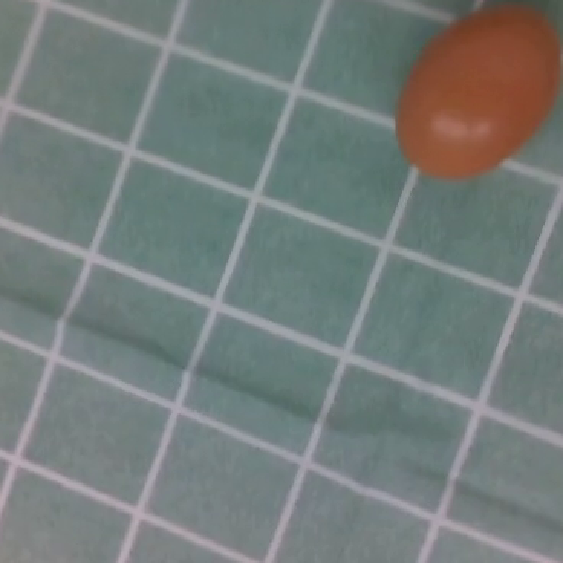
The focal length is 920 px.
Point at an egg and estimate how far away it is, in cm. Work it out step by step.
Position in the image: (479, 92)
Edge pixels: (410, 160), (548, 22)
Span in the image = sqrt((548 - 410)**2 + (160 - 22)**2) = 195 px
Actual span ~ 5.9 cm
Depth = focal length * actual span / span in the image = 920 * 5.9 / 195 = 27.8 cm
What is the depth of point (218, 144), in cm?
31.9
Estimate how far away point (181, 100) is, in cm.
31.9
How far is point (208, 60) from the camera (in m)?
0.318
